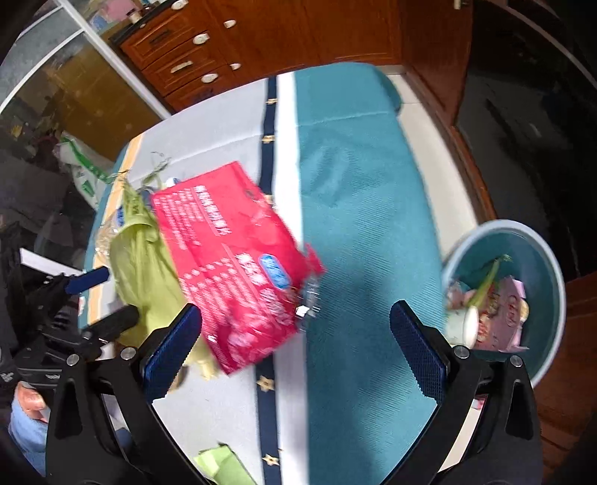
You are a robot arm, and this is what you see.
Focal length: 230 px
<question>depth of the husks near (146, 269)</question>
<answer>16.9 centimeters</answer>
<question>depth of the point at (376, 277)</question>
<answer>18.4 centimeters</answer>
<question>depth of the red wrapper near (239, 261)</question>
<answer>18.3 centimeters</answer>
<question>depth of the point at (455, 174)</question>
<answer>66.5 centimeters</answer>
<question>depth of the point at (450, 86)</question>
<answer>50.3 centimeters</answer>
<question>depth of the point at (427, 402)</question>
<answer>13.4 centimeters</answer>
